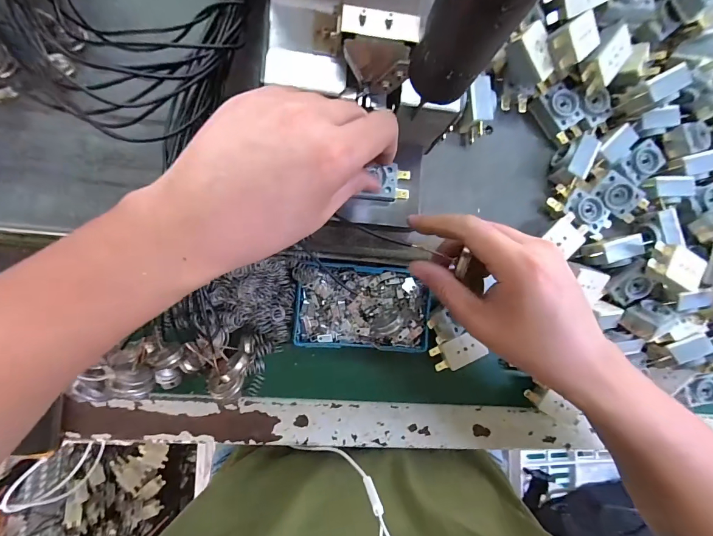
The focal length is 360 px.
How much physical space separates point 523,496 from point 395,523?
39.2 cm

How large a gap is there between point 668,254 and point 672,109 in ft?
0.422

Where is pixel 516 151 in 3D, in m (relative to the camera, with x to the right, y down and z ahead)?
(0.141, -0.102, 0.319)

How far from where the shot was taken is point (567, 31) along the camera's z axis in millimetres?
265

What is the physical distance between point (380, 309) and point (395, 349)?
36 mm

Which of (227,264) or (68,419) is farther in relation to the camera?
(68,419)

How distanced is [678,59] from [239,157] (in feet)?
1.188

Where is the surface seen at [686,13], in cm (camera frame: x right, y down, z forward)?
(25.5, -19.6, 28.0)

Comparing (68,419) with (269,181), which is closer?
(269,181)

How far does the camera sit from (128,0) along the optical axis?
0.958 feet

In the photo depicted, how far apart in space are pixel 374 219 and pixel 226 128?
133mm

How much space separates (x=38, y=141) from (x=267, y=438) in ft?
0.970

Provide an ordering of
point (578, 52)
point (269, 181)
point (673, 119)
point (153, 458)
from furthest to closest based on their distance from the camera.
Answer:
point (153, 458)
point (673, 119)
point (578, 52)
point (269, 181)

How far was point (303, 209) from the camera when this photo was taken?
0.593 feet

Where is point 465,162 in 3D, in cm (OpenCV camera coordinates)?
(9.4, -9.1, 31.3)

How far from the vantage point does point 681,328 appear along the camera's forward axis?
1.041ft

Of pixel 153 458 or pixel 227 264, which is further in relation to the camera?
pixel 153 458

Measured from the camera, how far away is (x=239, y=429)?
0.313m

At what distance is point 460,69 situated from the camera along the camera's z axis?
16.5cm

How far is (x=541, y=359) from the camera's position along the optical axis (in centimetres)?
21.5

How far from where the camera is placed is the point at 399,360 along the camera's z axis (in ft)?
1.052

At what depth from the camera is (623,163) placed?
1.011 ft

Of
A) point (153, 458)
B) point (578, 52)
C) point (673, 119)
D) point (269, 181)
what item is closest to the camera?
point (269, 181)
